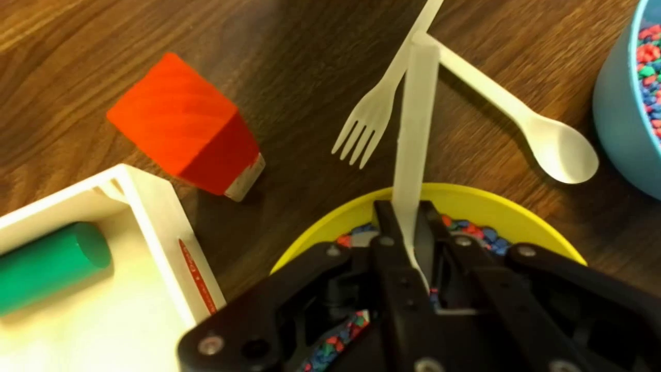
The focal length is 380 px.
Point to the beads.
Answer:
(330,347)

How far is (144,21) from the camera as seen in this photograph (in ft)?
0.79

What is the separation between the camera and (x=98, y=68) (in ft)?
0.77

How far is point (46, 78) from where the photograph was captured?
0.758ft

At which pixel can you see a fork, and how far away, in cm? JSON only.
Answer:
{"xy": [373, 109], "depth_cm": 24.1}

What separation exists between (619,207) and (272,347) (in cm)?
26.3

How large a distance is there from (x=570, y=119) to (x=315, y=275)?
0.766 feet

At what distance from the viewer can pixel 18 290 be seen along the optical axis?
188 millimetres

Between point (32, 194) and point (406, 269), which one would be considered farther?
point (32, 194)

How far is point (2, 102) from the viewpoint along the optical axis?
0.23 meters

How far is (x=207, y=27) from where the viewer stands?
0.24m

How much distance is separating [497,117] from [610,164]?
0.271ft

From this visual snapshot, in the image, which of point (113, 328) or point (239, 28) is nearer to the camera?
point (113, 328)

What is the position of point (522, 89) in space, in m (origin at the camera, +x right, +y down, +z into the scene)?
(0.128, -0.066, 0.257)

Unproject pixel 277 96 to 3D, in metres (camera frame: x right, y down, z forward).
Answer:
(-0.036, -0.058, 0.241)

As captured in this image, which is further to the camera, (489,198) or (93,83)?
(93,83)

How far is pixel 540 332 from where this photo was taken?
7.9 centimetres

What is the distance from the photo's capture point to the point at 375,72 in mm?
249

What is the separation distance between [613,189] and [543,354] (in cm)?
23.3
